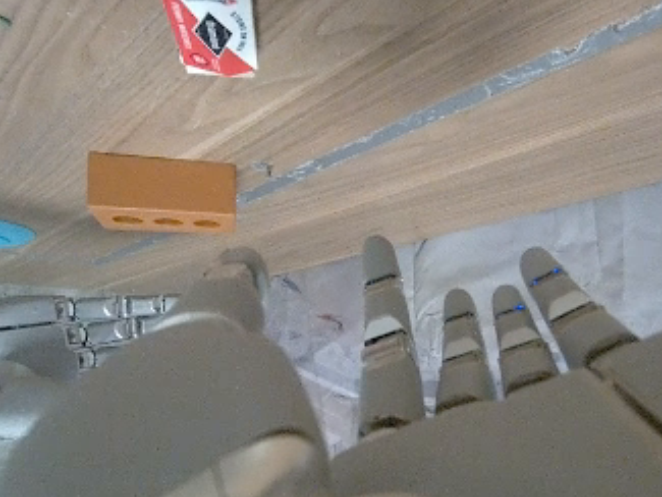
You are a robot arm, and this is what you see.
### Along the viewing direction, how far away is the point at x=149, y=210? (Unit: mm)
Maybe 361 millimeters.

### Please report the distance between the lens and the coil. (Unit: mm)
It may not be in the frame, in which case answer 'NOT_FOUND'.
NOT_FOUND

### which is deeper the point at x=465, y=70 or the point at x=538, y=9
The point at x=465, y=70 is further away.

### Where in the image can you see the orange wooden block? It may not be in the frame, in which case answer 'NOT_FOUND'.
x=161, y=192

